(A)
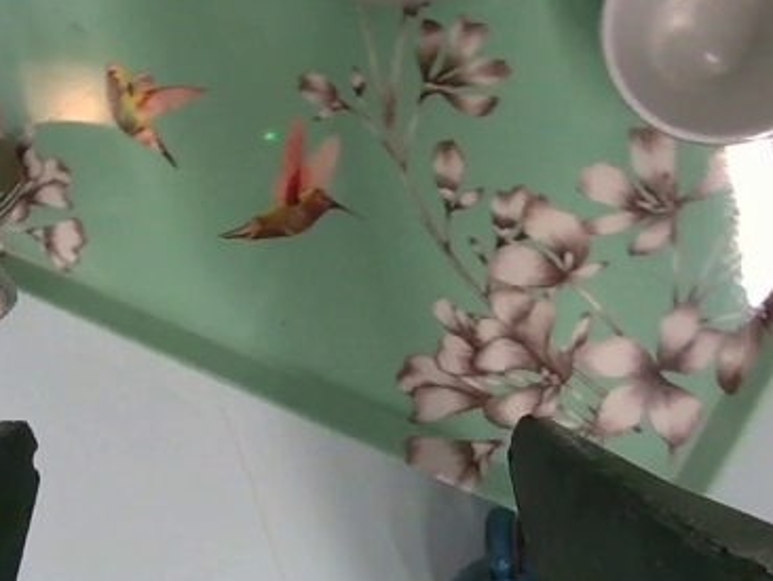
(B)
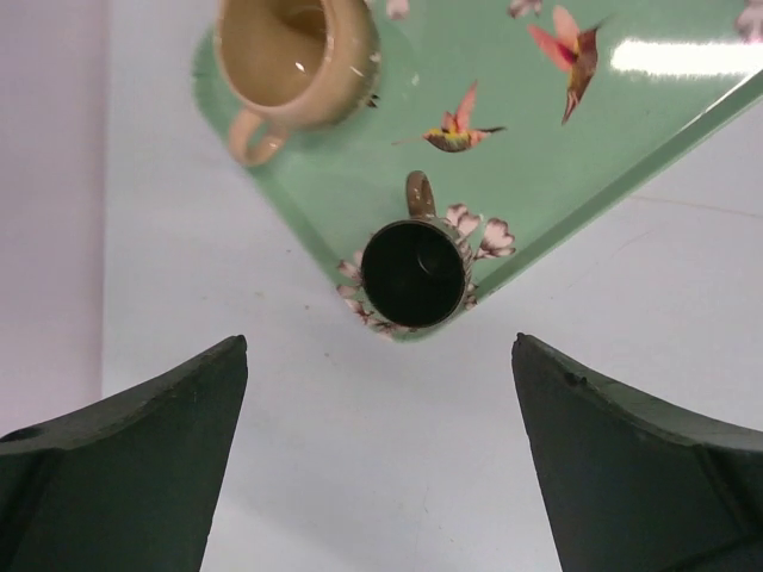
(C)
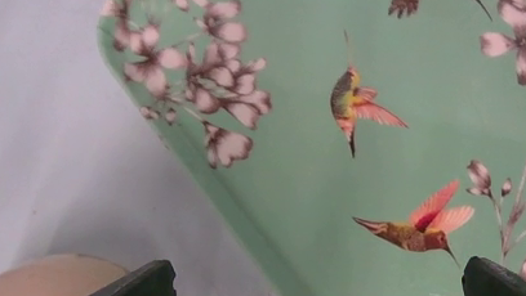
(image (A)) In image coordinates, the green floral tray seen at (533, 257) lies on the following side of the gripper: right.
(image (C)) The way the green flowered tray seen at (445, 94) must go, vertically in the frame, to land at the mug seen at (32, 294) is down.
